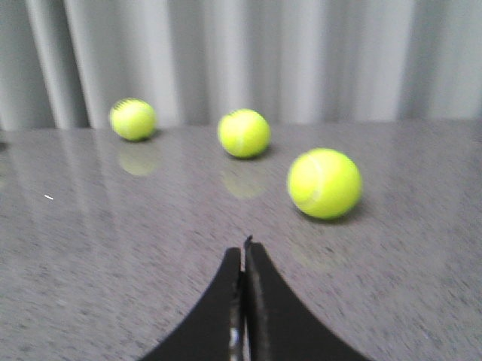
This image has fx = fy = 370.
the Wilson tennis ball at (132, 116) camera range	57 cm
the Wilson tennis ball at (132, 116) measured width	7 cm
